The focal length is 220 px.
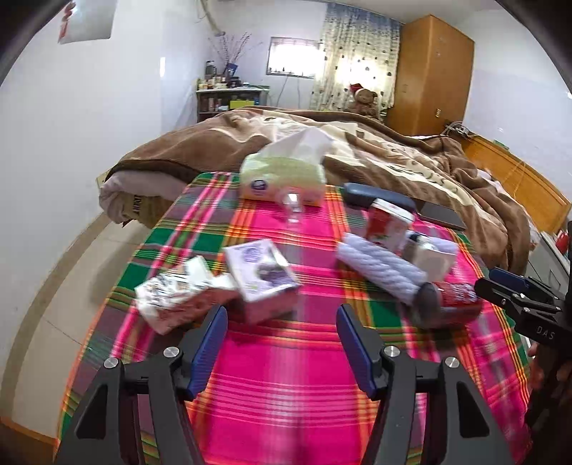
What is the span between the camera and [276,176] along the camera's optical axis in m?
0.320

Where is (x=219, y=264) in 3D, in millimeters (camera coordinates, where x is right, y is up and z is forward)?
(-71, -14, 237)

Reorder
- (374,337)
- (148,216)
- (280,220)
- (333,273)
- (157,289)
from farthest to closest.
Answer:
(148,216), (280,220), (333,273), (157,289), (374,337)

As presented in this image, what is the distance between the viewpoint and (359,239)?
0.801ft

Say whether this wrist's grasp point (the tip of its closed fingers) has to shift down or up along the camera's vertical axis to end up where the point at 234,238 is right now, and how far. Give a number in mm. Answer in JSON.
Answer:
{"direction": "up", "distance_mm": 52}

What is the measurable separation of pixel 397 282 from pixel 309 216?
0.548 ft

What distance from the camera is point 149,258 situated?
0.231 metres

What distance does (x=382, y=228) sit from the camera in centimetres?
23.7

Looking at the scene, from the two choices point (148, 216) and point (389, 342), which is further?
point (148, 216)

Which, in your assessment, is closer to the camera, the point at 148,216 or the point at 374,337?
the point at 374,337

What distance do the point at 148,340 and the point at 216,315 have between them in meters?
0.115

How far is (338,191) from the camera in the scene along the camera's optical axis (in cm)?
39.5

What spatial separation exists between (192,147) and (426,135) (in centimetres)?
197.3

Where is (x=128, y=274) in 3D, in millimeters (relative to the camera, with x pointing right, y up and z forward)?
(-179, -26, 208)

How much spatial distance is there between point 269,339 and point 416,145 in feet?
5.388

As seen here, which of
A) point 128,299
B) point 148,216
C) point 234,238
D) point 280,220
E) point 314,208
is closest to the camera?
point 128,299

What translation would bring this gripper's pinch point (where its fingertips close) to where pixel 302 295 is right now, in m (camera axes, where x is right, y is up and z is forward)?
(0.019, -0.010, 0.089)

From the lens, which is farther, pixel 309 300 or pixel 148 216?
pixel 148 216

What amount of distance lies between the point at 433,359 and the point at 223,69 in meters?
2.840

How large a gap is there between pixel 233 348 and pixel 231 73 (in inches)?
107.43

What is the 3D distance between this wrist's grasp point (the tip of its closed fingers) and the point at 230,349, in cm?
7.5

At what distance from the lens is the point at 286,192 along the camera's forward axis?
305 millimetres

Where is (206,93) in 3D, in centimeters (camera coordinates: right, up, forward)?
(-80.8, 165.3, 175.9)

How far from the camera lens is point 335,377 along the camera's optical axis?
0.517 feet

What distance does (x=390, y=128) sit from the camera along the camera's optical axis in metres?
1.948

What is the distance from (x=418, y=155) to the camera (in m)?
1.031

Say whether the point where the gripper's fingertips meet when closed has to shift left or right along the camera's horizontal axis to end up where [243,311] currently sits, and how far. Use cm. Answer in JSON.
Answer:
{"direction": "left", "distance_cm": 3.2}
